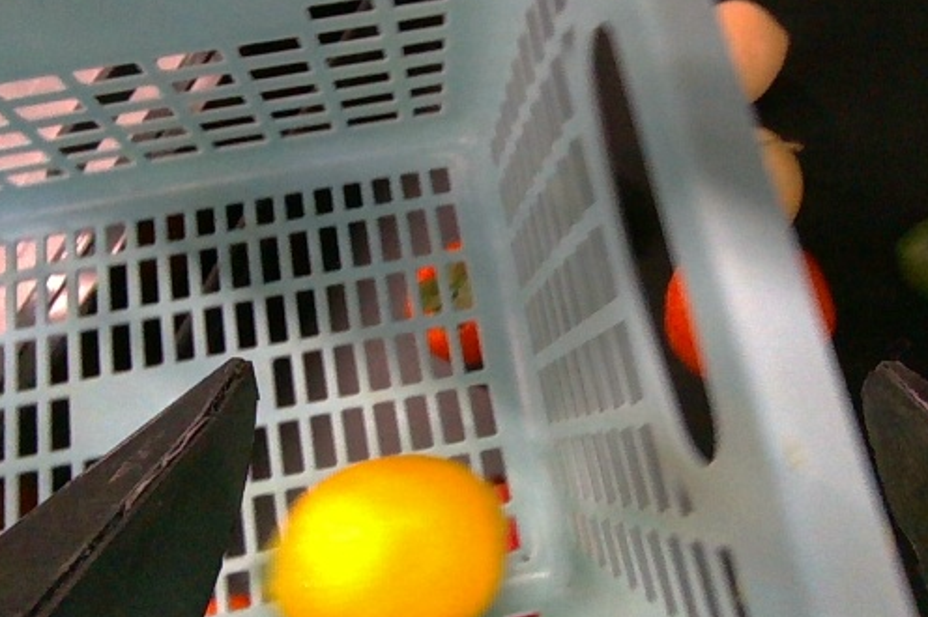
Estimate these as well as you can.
Which direction, right or left, in the camera's frame, would you tell someone to slide the gripper so it sits level with the lemon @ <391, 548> side to side?
left

To approach the lemon from its side facing toward the gripper, should you come in from the left or right, in the camera's view?
right

Which side of the photo is the pale turquoise slotted plastic basket @ <251, 27> on, left or right?
left

